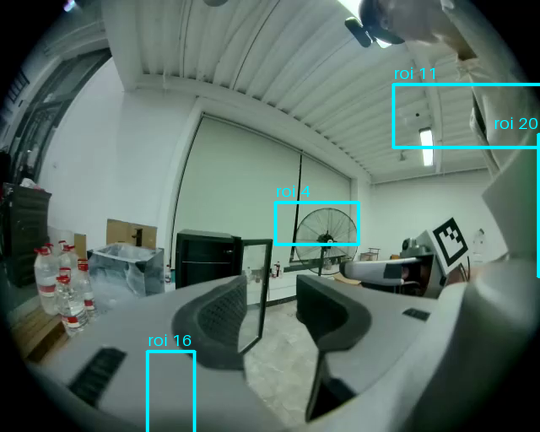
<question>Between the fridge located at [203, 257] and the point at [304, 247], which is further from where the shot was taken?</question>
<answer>the point at [304, 247]</answer>
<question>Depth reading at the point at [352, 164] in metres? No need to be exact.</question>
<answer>2.7 meters</answer>
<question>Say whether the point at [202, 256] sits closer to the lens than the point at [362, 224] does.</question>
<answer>yes</answer>
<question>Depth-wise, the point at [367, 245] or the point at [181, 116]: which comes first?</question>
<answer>the point at [181, 116]</answer>
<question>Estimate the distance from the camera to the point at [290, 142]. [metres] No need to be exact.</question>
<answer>2.0 meters</answer>
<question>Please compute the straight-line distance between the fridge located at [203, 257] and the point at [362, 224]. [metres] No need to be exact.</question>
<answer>3.6 meters</answer>
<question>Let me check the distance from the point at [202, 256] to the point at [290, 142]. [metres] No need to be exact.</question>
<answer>2.1 meters</answer>
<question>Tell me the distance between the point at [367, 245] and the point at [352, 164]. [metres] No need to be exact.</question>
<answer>2.3 meters</answer>
